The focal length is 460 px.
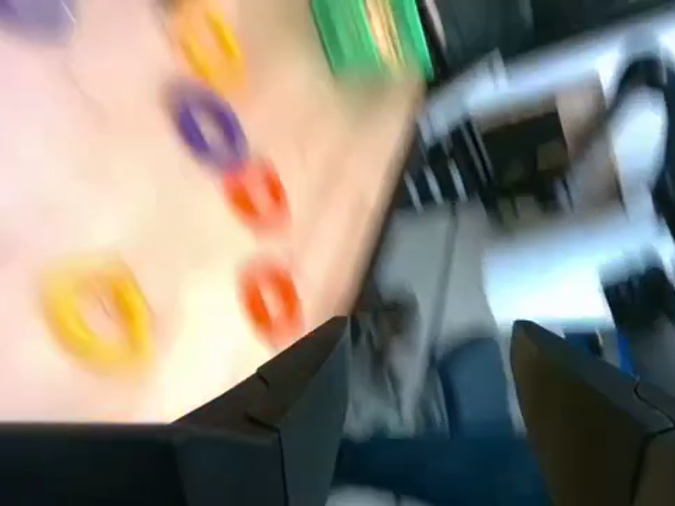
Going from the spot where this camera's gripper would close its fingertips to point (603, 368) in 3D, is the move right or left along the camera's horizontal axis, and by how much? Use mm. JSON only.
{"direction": "right", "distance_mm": 24}

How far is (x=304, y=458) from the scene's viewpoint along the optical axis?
0.069 metres

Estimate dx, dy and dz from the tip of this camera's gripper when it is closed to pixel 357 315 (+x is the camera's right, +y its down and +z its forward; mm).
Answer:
(-2, 37, 308)

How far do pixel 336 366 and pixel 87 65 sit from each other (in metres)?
0.236

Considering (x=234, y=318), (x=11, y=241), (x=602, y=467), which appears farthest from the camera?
(x=234, y=318)

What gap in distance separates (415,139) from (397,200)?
114mm

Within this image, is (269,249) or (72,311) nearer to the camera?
(72,311)

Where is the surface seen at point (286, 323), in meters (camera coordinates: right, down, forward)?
(-0.037, 0.052, 0.339)

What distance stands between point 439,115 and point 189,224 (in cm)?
44.9

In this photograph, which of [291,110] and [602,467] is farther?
[291,110]

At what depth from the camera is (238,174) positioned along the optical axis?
1.053 feet

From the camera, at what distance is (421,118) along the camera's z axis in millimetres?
604

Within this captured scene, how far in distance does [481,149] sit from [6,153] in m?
0.687

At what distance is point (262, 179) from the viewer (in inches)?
13.38

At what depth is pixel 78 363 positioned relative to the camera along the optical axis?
0.223 metres

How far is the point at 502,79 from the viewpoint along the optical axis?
0.626m

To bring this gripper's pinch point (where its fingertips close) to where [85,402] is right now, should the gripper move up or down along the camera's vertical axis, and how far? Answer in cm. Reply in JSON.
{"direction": "down", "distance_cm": 5.0}

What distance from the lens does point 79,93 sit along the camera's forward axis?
24.2cm

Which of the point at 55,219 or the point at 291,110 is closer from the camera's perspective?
the point at 55,219

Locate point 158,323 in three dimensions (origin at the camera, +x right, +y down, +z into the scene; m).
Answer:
(-0.097, 0.039, 0.258)

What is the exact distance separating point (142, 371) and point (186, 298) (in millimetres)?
47

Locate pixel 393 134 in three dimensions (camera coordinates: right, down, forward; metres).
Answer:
(0.065, -0.138, 0.529)

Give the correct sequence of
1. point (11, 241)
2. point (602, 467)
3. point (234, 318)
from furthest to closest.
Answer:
point (234, 318) → point (11, 241) → point (602, 467)

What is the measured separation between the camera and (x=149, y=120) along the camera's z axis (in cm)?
27.2

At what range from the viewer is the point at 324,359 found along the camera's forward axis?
0.081 m

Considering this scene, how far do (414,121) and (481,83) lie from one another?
0.122m

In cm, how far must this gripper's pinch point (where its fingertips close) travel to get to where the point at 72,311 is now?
18.5
